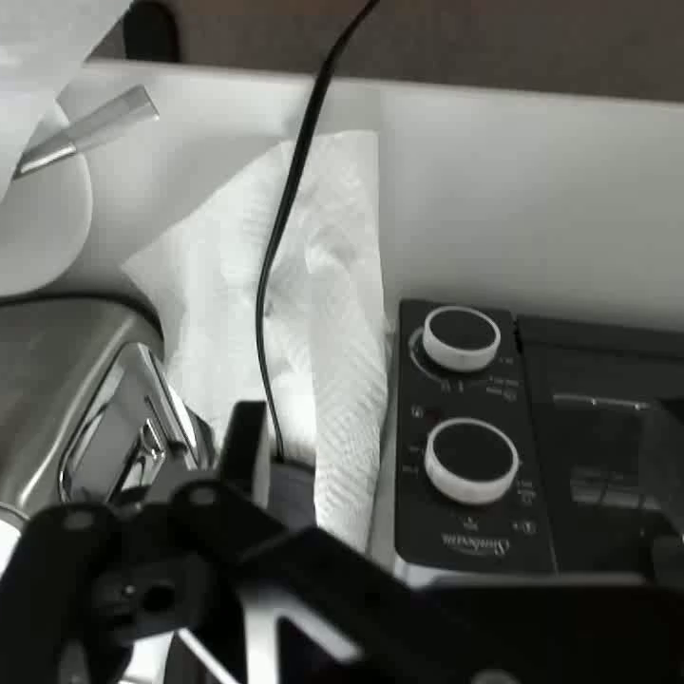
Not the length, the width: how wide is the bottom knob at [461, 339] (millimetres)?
42mm
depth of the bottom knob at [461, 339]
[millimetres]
382mm
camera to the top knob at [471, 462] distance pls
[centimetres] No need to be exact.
32cm
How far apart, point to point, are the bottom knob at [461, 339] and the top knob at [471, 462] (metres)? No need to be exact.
0.09m
